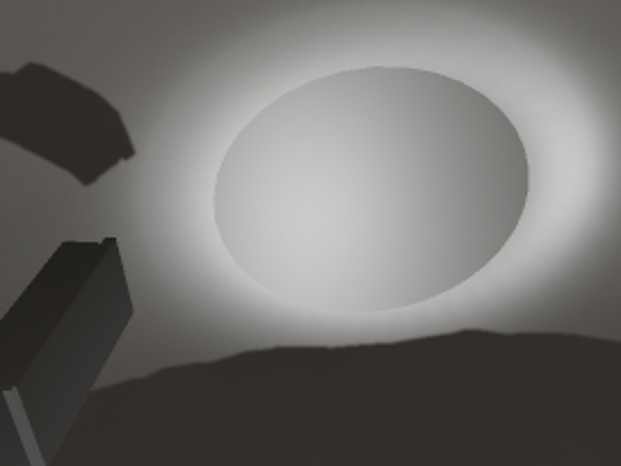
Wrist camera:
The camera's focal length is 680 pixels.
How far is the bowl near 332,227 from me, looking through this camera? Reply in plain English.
That's 0.152 metres.
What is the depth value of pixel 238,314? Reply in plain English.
Its depth is about 0.167 metres.
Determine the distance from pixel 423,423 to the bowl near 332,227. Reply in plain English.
My estimate is 0.062 metres.
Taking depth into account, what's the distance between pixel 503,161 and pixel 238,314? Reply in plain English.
Somewhere around 0.071 metres.
